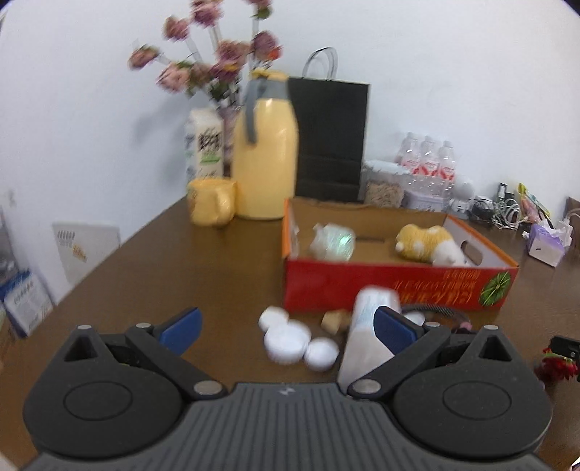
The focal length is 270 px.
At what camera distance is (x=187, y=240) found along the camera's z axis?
45.1 cm

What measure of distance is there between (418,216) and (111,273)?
53.9cm

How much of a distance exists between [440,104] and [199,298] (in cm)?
83.1

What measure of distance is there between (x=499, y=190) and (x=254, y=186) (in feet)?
2.72

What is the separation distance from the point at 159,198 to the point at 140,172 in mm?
116

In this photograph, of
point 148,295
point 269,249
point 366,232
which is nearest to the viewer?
point 148,295

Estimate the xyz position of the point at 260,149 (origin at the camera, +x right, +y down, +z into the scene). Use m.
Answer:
(-0.054, -0.182, 0.505)

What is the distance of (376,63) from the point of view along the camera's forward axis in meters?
0.62

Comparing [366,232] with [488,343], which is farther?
[366,232]

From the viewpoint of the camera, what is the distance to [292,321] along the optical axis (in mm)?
283

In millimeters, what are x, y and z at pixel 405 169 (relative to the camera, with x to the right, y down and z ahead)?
(308, -194, 650)

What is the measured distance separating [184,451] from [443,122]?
0.91 metres

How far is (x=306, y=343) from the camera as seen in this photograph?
9.39 inches

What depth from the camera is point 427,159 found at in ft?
2.29

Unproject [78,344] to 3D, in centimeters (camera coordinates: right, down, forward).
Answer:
(-7.3, 3.6, 6.8)

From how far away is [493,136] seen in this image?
672mm

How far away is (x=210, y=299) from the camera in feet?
1.02

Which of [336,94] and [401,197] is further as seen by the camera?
[401,197]

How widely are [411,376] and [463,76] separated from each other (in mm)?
943

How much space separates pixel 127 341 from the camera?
7.9 cm

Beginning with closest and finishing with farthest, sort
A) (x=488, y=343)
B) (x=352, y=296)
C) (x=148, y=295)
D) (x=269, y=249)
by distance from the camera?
(x=488, y=343)
(x=352, y=296)
(x=148, y=295)
(x=269, y=249)

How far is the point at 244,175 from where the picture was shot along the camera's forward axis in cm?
53.4

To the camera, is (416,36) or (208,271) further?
(416,36)
